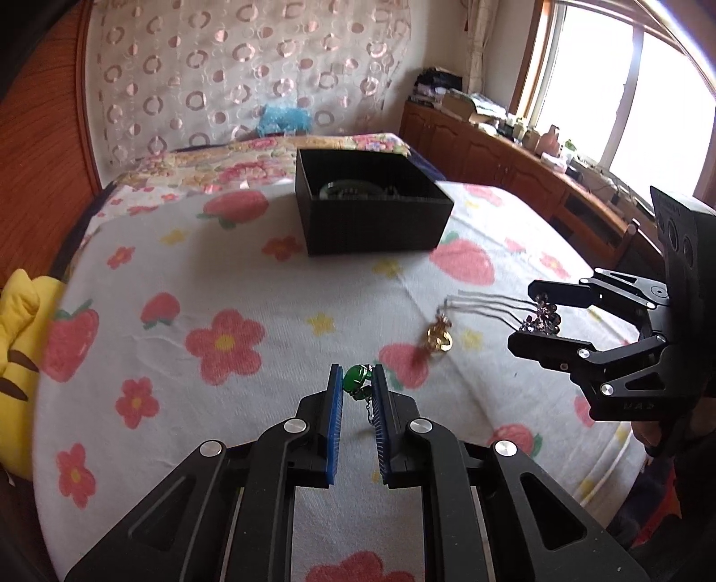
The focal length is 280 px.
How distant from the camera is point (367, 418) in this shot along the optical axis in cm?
14.7

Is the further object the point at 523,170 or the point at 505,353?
the point at 523,170

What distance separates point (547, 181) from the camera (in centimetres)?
102.7

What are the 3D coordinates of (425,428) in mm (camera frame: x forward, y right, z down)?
(76, 21, 38)

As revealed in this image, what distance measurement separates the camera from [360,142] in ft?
4.073

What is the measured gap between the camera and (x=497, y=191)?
17.02 inches

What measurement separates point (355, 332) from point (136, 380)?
0.509 feet

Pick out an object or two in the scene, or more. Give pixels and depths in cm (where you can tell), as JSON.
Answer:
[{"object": "gold ring", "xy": [439, 340]}, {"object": "green bead pendant", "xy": [354, 378], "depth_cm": 12.5}, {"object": "black box", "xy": [376, 228], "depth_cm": 22.3}, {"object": "purple jewelled hair comb", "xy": [544, 316], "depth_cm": 16.0}, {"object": "yellow plush", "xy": [23, 323]}]

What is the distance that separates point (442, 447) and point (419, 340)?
12.3 cm

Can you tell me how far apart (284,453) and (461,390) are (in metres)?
0.135

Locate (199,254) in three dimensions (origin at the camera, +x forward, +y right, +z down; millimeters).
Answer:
(214, -140, -45)

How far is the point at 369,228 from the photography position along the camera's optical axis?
22.1 centimetres

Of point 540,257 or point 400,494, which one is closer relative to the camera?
point 400,494

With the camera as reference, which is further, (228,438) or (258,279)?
(258,279)

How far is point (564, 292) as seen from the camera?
0.165 metres

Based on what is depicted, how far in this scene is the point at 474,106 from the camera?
1.249 metres

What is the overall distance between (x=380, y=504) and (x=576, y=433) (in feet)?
0.541

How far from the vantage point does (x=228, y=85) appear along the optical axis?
1.244m
